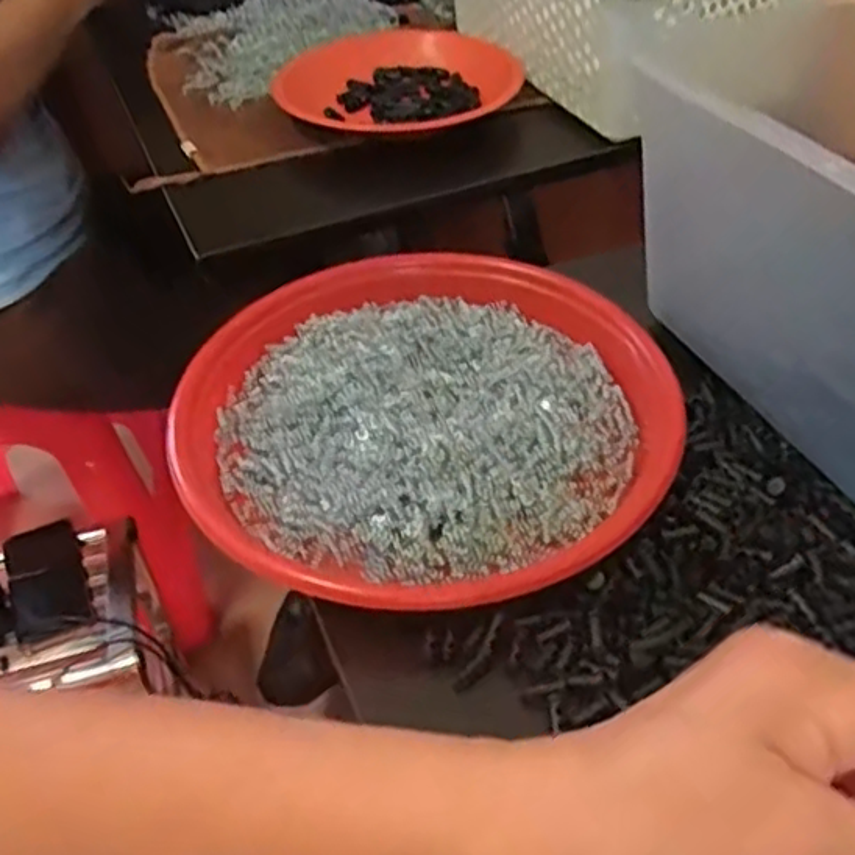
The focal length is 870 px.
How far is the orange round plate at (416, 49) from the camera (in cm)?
72.7
